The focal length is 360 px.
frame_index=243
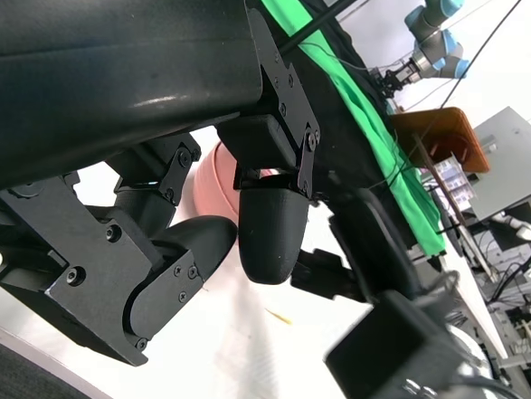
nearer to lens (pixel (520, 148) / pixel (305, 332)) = pixel (305, 332)
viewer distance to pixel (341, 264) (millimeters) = 279
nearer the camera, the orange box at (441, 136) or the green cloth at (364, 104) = green cloth
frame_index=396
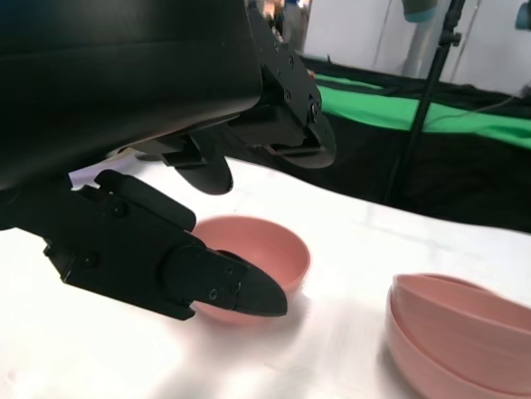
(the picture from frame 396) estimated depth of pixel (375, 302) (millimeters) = 357
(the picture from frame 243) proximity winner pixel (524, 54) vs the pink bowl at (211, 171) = pink bowl at (211, 171)
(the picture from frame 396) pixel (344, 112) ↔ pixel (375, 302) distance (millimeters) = 564
